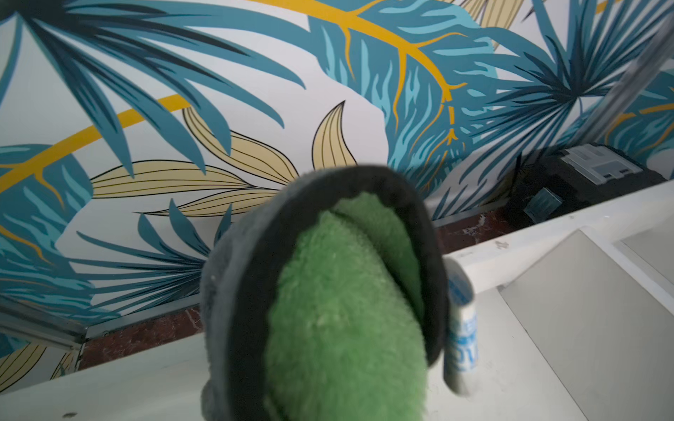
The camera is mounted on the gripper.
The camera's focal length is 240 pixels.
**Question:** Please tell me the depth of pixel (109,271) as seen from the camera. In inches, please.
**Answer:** 16.0 inches

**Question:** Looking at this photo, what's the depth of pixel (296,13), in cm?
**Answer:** 25.3 centimetres

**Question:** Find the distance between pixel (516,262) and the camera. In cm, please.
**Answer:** 19.1 centimetres

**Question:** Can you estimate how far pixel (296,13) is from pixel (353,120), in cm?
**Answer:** 14.8 centimetres

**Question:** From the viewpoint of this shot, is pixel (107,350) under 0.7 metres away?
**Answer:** Yes

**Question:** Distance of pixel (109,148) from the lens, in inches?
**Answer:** 11.0 inches

